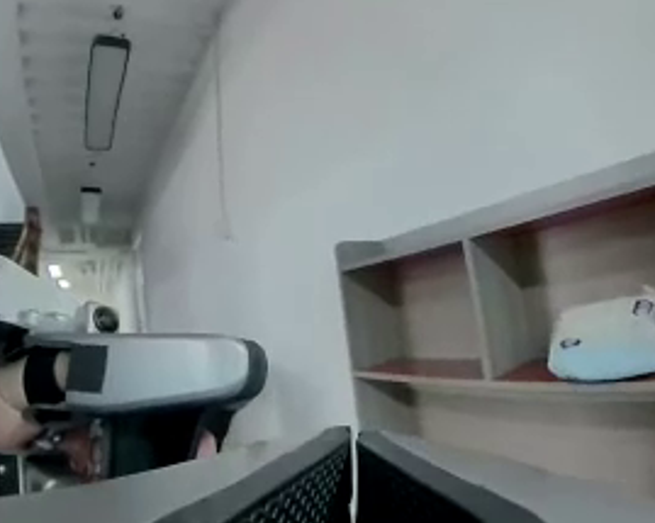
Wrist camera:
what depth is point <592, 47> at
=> Depth: 0.402 m.
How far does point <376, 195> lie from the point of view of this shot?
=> It's roughly 0.782 m from the lens.
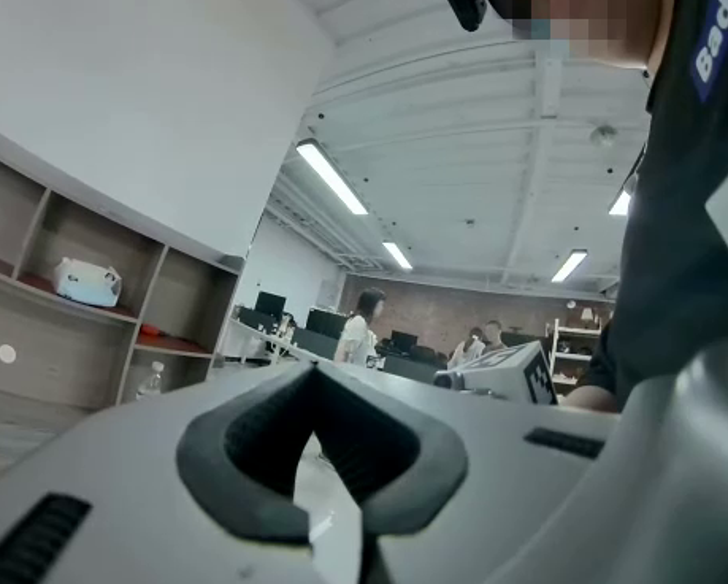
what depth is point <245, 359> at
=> Depth: 3.323 m.
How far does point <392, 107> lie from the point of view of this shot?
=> It's roughly 1.376 m from the lens.
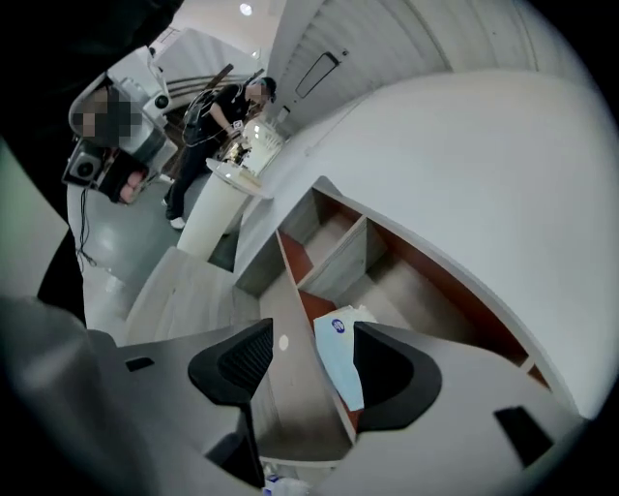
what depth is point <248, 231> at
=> Depth: 1.232 m.
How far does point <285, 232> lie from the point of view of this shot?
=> It's roughly 0.536 m from the lens.
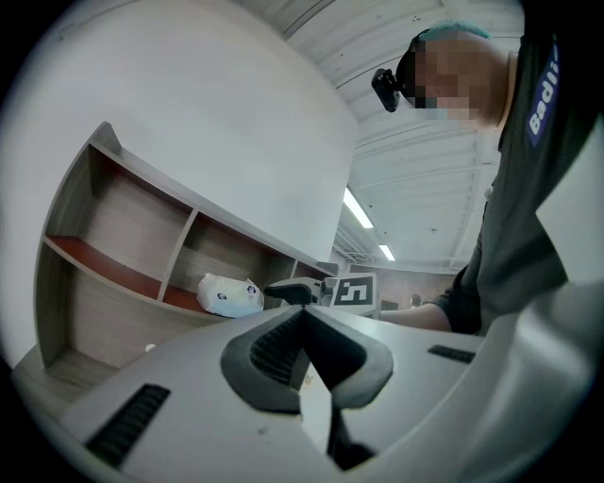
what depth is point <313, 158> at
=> Depth: 0.655 m.
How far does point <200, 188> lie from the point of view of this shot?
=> It's roughly 0.338 m from the lens.
